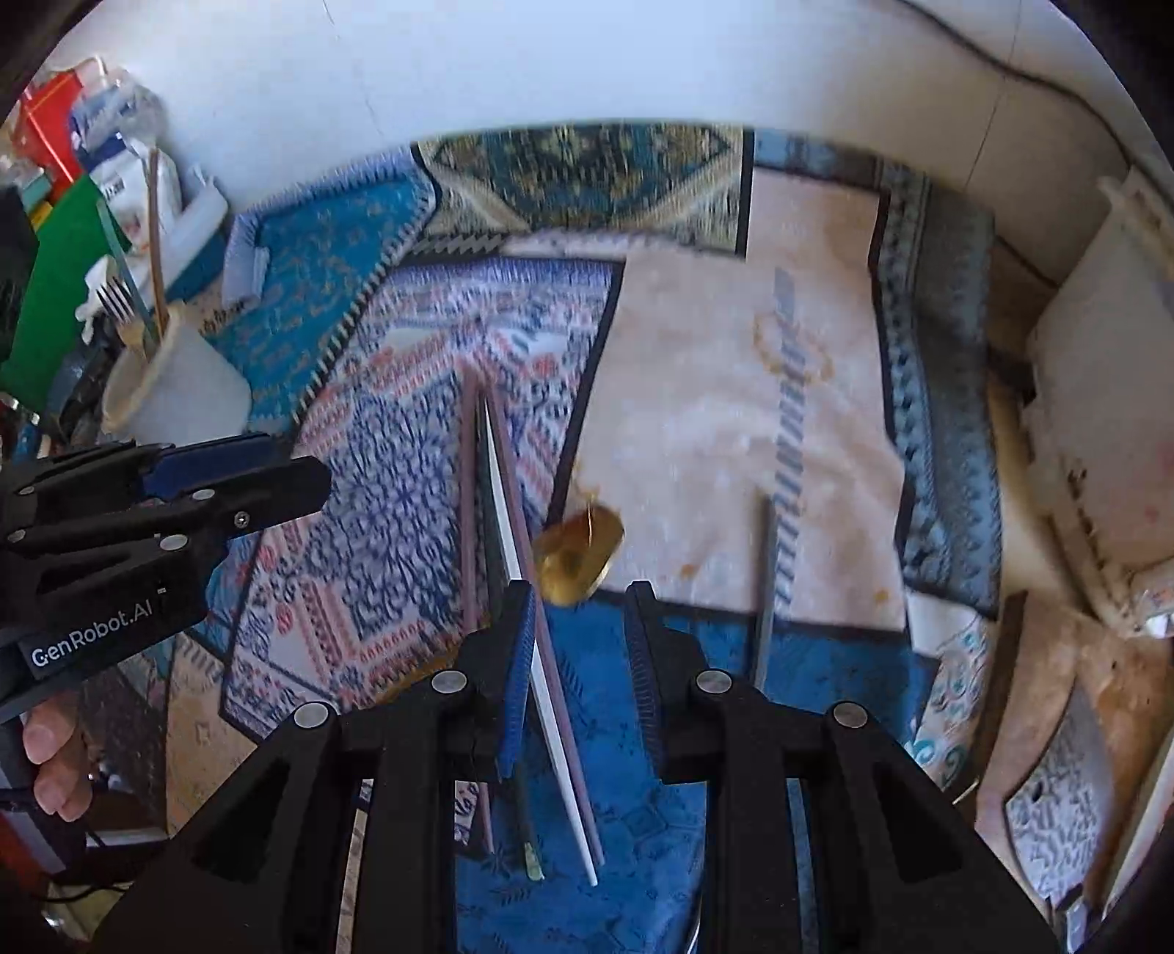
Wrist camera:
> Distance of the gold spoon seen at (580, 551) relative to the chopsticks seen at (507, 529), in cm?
~3.7 cm.
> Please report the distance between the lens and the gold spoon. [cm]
~18.5 cm.
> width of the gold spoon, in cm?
~3.4 cm.
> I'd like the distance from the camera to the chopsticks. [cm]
~20.0 cm.
